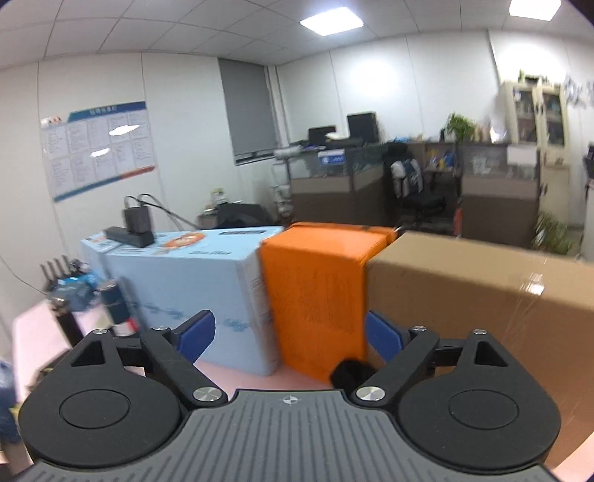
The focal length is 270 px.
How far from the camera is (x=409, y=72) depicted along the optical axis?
9.692ft

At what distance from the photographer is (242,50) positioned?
3.033 meters

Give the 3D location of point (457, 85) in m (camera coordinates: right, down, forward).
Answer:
(2.207, -2.141, 2.651)

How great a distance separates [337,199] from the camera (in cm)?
247.4

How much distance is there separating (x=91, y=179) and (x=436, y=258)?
2.804 m

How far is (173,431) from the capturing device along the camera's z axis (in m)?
0.044

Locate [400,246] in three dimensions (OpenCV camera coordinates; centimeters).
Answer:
(16.2, -0.5, 38.1)

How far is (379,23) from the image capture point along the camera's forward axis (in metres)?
2.420

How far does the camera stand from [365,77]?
130.74 inches

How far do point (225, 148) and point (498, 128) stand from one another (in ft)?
11.870

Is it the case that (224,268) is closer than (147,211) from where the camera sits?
Yes

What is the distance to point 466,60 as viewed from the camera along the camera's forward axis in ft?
7.932

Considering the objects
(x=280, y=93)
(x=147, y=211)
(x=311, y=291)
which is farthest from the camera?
(x=280, y=93)

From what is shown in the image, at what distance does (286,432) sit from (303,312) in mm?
423

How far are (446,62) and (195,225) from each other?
390.6 cm

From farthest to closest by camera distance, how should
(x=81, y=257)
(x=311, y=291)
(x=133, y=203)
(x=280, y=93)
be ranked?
1. (x=280, y=93)
2. (x=133, y=203)
3. (x=81, y=257)
4. (x=311, y=291)

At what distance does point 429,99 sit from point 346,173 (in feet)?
6.579

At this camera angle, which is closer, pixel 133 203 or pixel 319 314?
pixel 319 314

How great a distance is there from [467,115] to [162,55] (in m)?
3.868

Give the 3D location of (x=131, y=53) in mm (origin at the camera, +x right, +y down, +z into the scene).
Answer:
(-1733, -2169, 2110)

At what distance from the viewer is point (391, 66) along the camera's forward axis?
3.057m

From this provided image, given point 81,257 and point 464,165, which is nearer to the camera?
point 81,257

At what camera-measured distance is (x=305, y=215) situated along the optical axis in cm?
272.3
